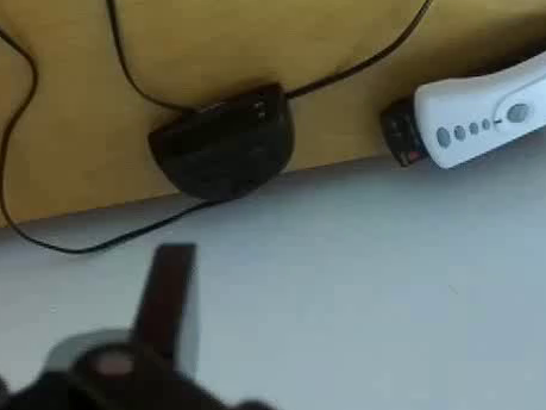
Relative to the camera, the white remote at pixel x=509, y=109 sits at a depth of 24.0 in.
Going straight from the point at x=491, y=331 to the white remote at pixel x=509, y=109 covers 6.2 in.
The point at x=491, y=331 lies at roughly 22.3 in from the camera.
